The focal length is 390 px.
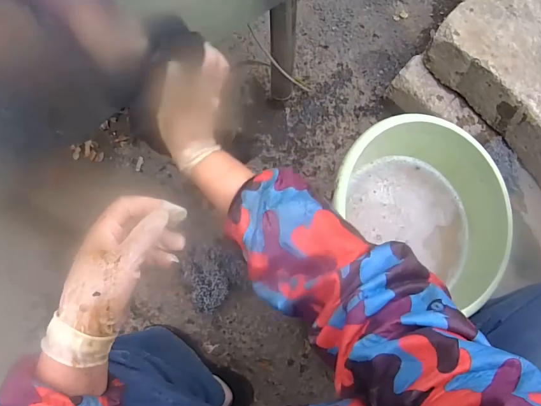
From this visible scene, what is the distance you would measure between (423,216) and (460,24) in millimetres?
424

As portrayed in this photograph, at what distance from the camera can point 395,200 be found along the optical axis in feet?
2.25

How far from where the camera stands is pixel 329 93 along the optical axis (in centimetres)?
93.8

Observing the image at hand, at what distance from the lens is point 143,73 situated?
0.42 meters

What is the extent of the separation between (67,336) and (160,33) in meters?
0.34

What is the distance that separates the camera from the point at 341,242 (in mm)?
354

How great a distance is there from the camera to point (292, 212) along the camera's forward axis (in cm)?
37.8

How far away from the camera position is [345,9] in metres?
1.02

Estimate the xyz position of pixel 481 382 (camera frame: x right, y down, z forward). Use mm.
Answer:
(135, 107, 194)

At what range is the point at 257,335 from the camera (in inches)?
31.00

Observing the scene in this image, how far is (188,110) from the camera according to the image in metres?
0.41

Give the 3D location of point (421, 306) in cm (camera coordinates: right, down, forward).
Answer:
(12.1, 7.9, 28.1)

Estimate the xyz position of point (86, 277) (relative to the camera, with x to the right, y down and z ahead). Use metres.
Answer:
(-0.134, 0.057, 0.263)

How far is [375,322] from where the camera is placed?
0.978 ft

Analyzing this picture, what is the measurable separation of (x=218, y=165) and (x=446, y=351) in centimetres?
28.4
